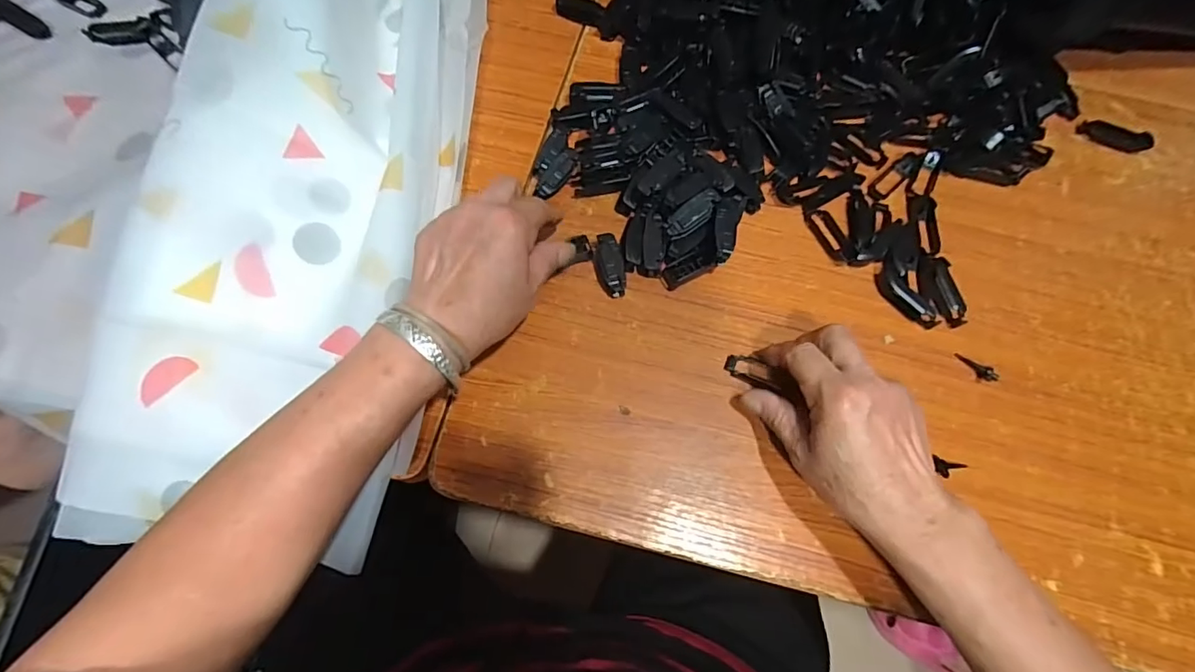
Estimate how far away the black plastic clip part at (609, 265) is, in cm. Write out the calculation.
Endpoints: (601, 233), (617, 297)
Actual size ≈ 5.1 cm
Apparent size = √((617 - 601)² + (297 - 233)²) = 66 px
Focal length ≈ 510 px
Distance from the camera = focal length · actual size / apparent size = 510 · 5.1 / 66 = 39.4 cm
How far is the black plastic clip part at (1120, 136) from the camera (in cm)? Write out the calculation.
Endpoints: (1076, 127), (1153, 146)
Actual size ≈ 7.3 cm
Apparent size = √((1153 - 1076)² + (146 - 127)²) = 79 px
Distance from the camera = focal length · actual size / apparent size = 510 · 7.3 / 79 = 47.1 cm
